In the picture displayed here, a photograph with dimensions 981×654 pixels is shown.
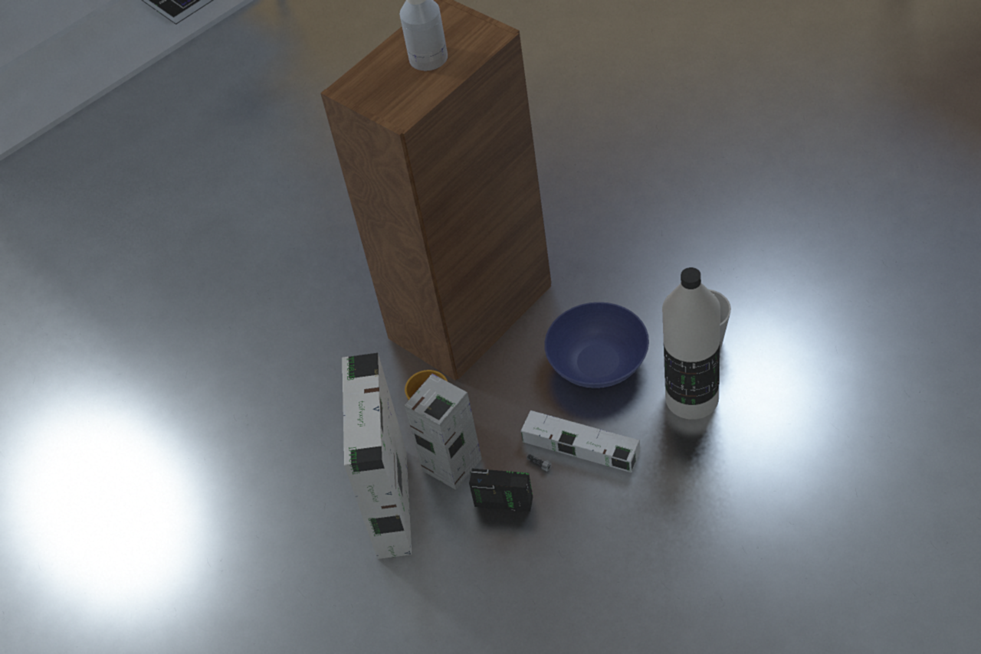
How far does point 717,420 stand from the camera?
2.342 metres

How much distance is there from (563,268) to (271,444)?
23.88 inches

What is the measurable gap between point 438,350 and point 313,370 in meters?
0.241

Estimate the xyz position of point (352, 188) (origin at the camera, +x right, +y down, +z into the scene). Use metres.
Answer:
(-0.213, -0.215, 2.222)

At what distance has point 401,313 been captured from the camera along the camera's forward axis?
2416 millimetres

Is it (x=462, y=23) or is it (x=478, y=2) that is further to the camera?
(x=478, y=2)

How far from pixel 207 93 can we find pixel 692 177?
3.394 ft

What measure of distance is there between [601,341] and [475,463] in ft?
1.044

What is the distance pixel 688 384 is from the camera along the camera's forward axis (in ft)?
7.468

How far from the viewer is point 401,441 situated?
2317mm

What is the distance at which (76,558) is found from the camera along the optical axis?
2318mm

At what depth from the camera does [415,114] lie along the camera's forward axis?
2031 mm

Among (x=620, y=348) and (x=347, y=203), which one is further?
(x=347, y=203)

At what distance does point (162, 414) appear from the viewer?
248.2cm

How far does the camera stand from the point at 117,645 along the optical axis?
87.06 inches

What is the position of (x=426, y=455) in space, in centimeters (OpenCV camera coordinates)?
(-10.2, 20.4, 228.9)

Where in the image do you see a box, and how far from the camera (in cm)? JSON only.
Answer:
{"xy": [501, 489], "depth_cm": 223.6}

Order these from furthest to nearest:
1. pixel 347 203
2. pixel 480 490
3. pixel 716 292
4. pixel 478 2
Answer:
pixel 478 2, pixel 347 203, pixel 716 292, pixel 480 490
